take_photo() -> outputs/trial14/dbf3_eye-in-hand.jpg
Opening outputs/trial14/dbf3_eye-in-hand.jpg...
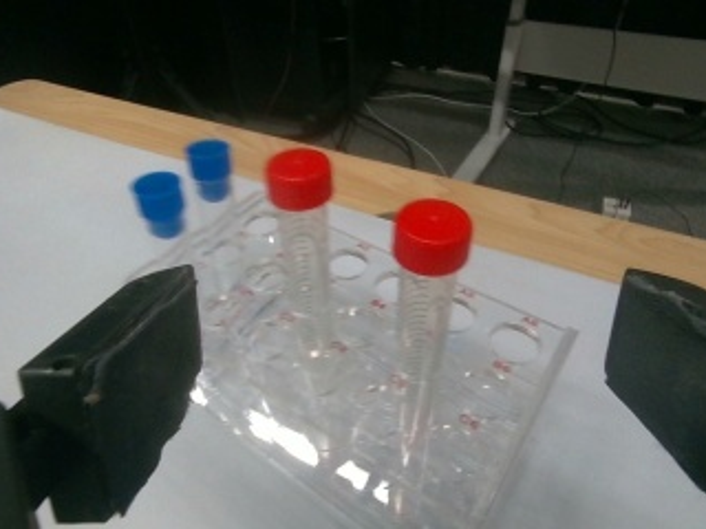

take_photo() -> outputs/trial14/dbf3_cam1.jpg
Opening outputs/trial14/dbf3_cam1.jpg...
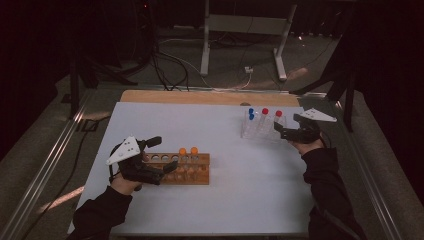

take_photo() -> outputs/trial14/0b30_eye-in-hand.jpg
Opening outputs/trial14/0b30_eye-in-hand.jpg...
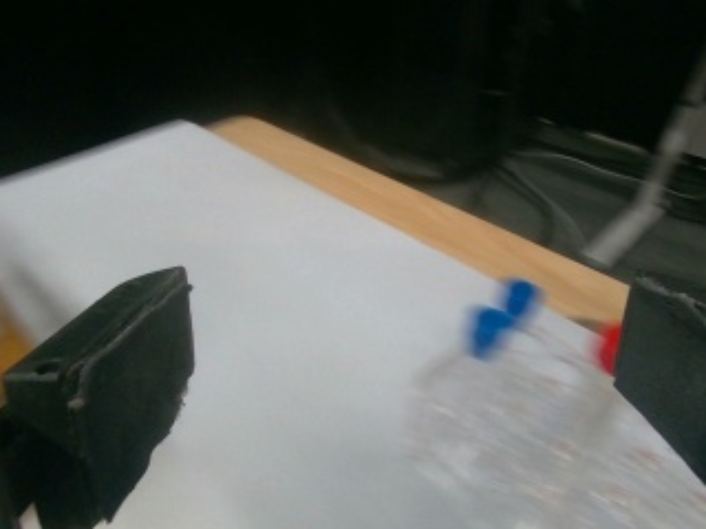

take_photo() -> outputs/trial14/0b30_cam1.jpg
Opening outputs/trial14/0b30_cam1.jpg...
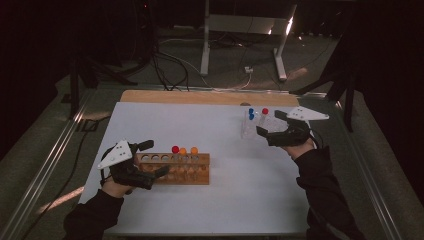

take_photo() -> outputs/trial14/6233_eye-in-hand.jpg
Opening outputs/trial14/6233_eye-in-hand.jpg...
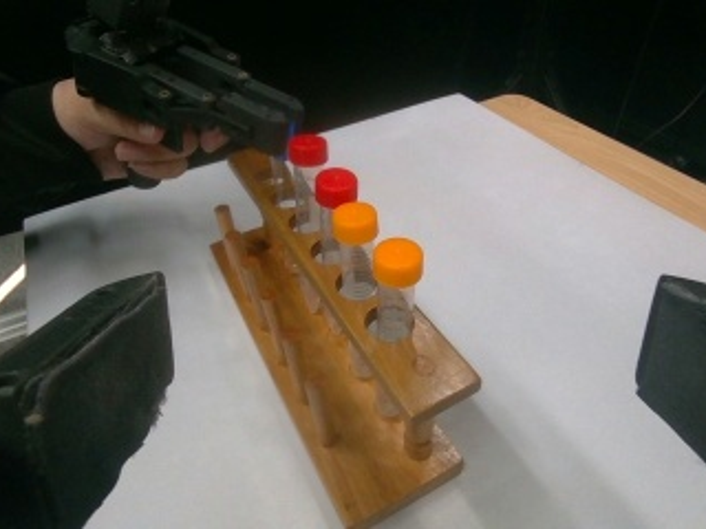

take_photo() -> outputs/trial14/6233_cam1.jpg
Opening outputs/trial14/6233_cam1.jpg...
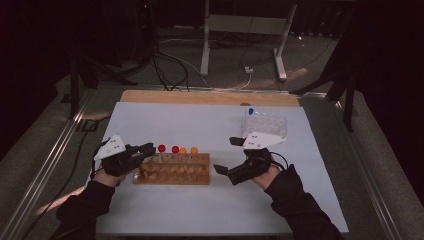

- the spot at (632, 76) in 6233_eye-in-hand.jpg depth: 131.5 centimeters
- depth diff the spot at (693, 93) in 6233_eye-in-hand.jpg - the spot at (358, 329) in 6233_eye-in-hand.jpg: 103.7 centimeters
